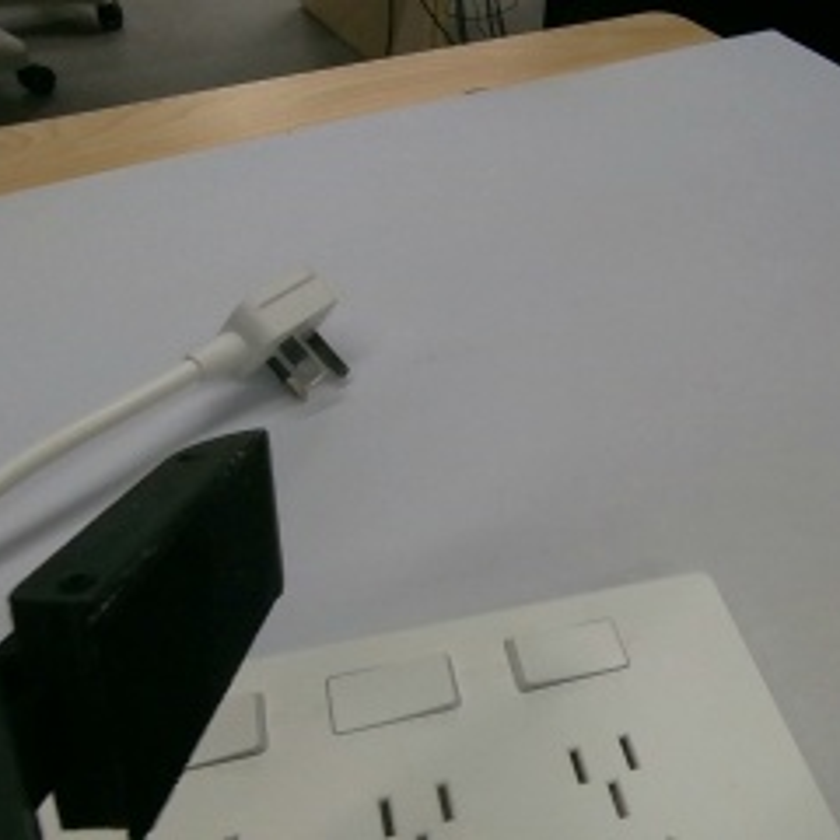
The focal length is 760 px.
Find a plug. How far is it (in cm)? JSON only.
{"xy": [267, 337], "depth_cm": 24.4}
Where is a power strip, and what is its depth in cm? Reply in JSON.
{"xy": [561, 719], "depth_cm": 18.0}
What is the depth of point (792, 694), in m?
0.218
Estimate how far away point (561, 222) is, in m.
0.362
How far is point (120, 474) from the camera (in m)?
0.238
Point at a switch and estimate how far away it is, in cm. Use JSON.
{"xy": [397, 691], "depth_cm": 17.8}
